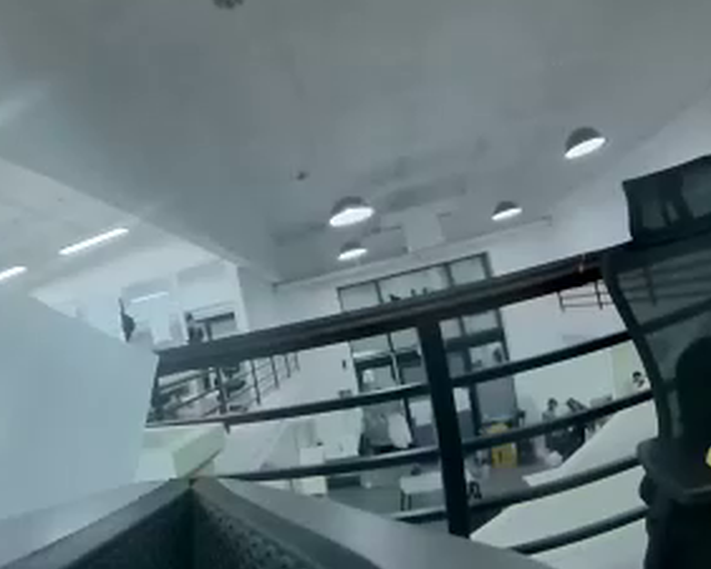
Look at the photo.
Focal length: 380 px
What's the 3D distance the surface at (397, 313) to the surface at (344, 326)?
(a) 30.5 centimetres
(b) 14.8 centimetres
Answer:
b
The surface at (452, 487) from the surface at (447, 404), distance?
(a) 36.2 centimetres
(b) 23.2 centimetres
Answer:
b
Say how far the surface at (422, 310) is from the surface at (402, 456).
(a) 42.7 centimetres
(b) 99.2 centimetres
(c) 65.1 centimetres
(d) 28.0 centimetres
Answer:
a
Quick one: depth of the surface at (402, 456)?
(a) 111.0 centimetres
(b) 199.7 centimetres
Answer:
a
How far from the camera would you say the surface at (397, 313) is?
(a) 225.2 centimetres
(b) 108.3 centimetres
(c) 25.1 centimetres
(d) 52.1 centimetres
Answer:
b
